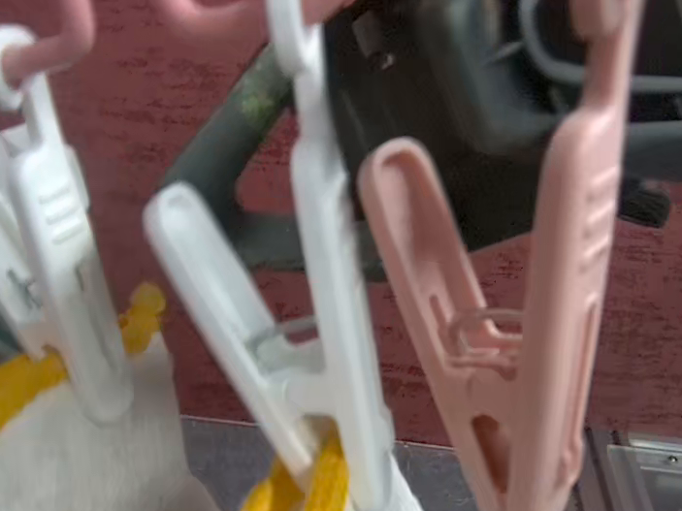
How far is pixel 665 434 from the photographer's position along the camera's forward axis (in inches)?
29.11

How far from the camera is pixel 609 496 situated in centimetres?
64.9

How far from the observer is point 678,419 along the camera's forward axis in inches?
28.72

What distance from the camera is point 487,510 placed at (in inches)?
3.26
